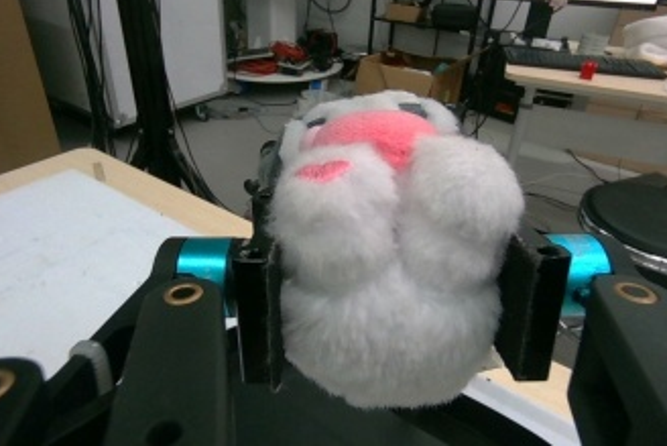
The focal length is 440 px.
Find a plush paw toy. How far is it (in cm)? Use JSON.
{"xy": [391, 210], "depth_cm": 8.3}
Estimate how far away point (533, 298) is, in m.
0.078
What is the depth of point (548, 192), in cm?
195.7
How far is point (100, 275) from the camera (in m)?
0.436
